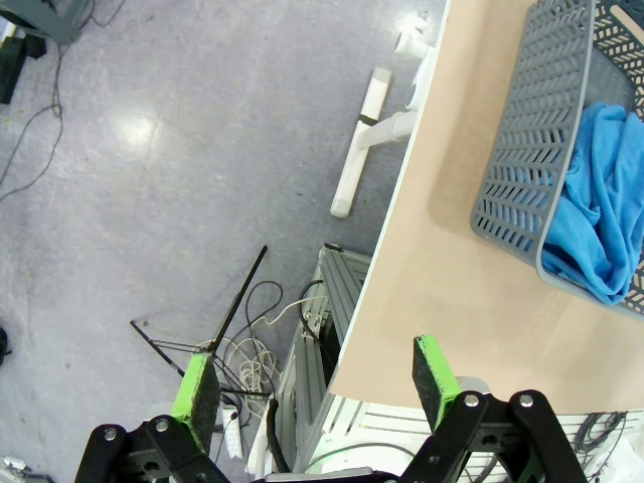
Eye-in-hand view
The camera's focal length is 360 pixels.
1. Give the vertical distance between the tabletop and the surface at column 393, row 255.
approx. 0 millimetres
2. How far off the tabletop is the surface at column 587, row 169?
approx. 84 millimetres
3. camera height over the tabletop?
approx. 329 millimetres
